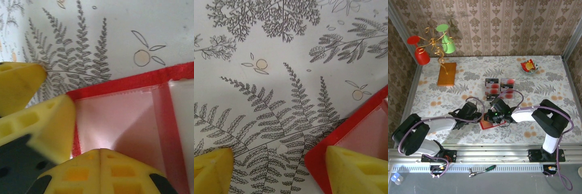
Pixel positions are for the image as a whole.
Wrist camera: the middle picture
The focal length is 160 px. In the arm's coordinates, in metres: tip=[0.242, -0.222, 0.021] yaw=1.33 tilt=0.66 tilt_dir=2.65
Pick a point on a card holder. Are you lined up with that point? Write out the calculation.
Card holder: pixel (372, 133)
Where the gripper would land if lowered vertically: (277, 152)
Gap right in the image ≈ 0.067 m
Gap up in the image ≈ 0.010 m
Image right, in the arm's axes = (cos(yaw), sin(yaw)) = (cos(1.33), sin(1.33)) = (0.238, 0.971)
Image up, in the arm's axes = (-sin(yaw), cos(yaw)) = (-0.971, 0.238)
Move = gap right × image right + gap up × image up = 0.067 × (0.238, 0.971) + 0.010 × (-0.971, 0.238) = (0.006, 0.067) m
New position = tip + move = (0.242, -0.222) + (0.006, 0.067) = (0.248, -0.155) m
Distance to move = √(0.006² + 0.067²) = 0.067 m
Lined up (within 0.02 m)? 0.067 ≥ 0.02, so no
